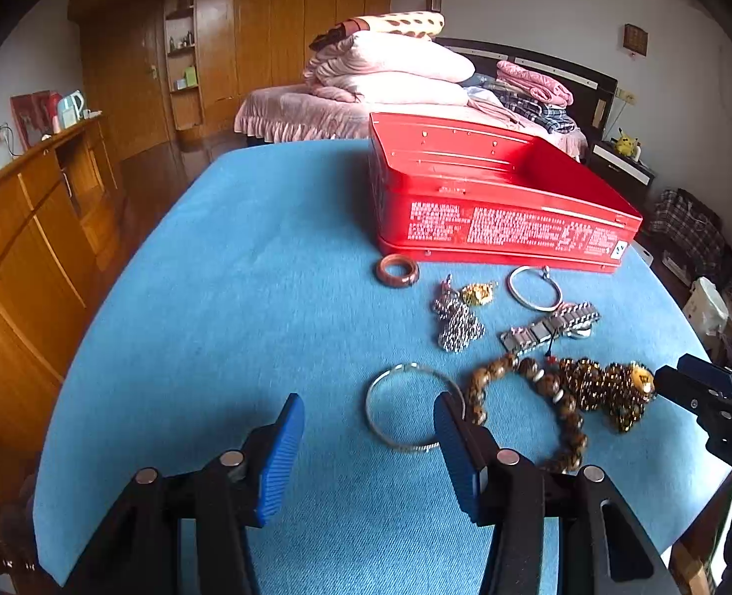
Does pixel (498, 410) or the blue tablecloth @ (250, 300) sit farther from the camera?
blue tablecloth @ (250, 300)
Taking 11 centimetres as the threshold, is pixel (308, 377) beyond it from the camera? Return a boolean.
True
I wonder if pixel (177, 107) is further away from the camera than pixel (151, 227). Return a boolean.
True
